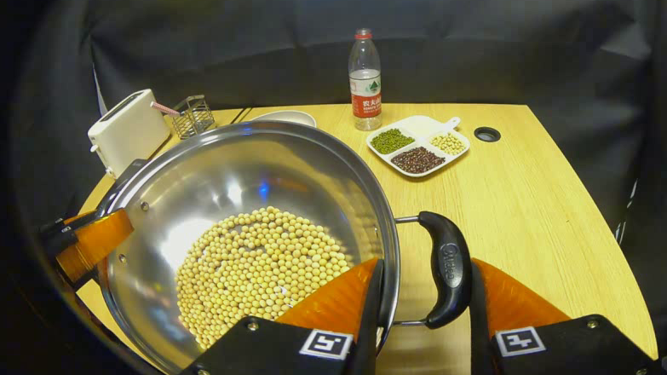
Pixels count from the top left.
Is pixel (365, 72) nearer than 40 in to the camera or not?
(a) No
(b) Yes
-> b
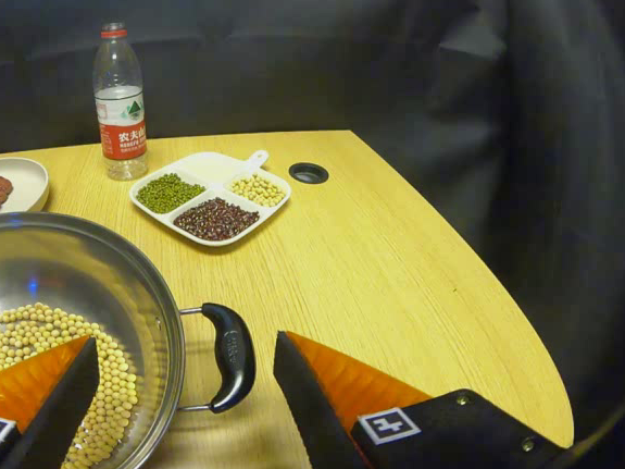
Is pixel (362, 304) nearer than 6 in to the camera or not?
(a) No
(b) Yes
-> a
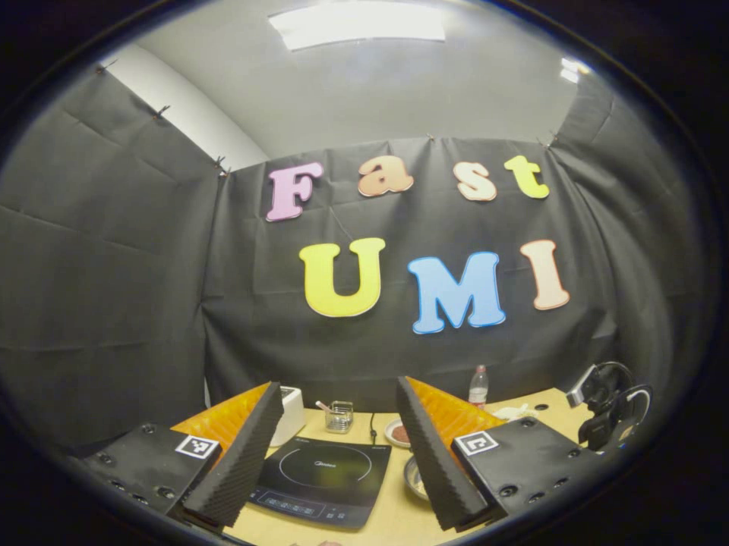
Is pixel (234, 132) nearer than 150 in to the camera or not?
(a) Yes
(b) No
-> a
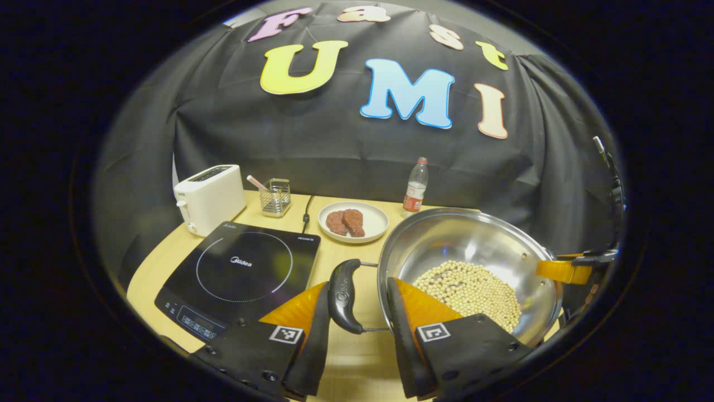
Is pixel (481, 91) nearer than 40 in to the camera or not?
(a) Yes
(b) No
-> a
